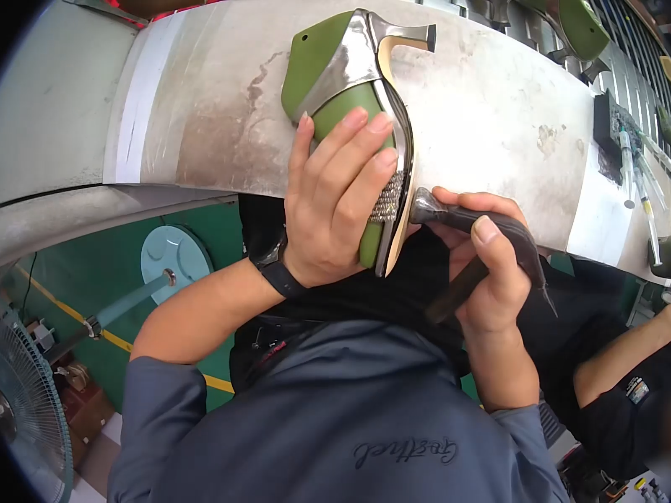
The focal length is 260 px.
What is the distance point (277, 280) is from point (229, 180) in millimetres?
111

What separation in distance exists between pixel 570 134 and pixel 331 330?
40.1 cm

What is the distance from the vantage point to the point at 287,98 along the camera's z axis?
19.5 cm

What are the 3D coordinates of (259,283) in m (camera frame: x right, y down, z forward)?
(-0.074, 0.031, 0.244)

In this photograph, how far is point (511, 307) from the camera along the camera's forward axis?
160mm

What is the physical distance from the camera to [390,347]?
0.295 m

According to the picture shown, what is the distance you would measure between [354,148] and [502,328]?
18.9cm

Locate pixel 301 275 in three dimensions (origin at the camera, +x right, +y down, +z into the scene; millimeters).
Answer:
(-32, 22, 240)

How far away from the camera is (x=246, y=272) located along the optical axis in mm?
248

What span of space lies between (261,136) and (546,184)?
1.029ft

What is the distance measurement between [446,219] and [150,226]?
127.4 centimetres

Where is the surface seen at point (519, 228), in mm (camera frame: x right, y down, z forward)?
(130, -17, 150)

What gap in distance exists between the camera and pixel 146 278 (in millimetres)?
1027

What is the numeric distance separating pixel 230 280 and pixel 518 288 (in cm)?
25.6

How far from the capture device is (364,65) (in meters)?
0.163

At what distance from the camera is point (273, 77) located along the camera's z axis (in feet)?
0.687

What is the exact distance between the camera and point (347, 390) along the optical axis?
224 mm

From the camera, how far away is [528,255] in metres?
0.153
